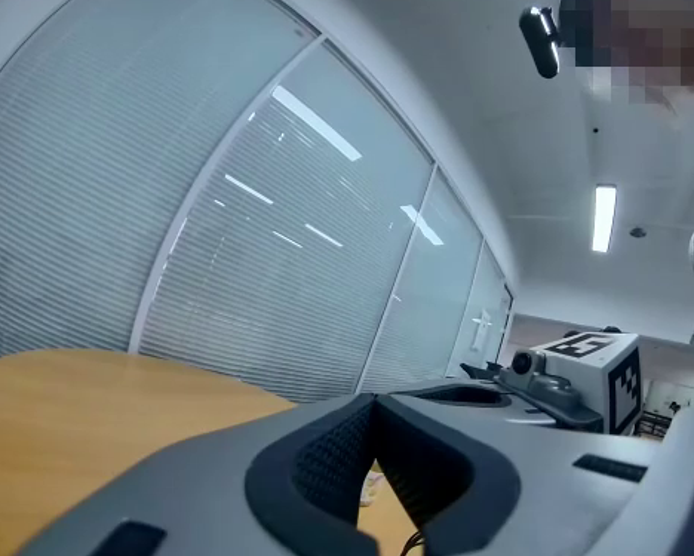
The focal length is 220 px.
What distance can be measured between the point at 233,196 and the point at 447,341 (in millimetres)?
1885

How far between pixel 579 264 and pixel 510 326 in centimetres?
159.6

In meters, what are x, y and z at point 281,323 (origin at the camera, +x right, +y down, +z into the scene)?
(-0.288, 0.198, 0.953)

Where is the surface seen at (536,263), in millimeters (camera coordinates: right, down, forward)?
(3210, -287, 3049)

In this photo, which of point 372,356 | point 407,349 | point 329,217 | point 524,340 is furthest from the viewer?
point 524,340

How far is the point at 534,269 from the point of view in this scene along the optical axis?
3.049 meters

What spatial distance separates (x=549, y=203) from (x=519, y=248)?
88.1 cm

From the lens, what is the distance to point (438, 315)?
1677 millimetres

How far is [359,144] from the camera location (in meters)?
1.100

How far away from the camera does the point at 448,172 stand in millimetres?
1569

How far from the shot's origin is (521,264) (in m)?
3.085

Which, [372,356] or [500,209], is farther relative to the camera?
[500,209]

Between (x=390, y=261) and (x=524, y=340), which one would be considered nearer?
(x=390, y=261)

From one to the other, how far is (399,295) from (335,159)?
2.843 ft

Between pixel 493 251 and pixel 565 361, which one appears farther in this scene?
pixel 493 251

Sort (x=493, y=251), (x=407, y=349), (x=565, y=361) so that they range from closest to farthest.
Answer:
(x=565, y=361), (x=407, y=349), (x=493, y=251)

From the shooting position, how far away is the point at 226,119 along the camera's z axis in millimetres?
725

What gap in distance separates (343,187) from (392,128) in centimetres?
57.6

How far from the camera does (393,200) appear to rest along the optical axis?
1.276m

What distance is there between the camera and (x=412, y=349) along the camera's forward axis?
1.519m

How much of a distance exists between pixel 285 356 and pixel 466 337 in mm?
1877

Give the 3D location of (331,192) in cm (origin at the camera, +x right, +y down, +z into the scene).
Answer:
(-7.9, -40.9, 103.6)

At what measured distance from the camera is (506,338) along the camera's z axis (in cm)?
304.4
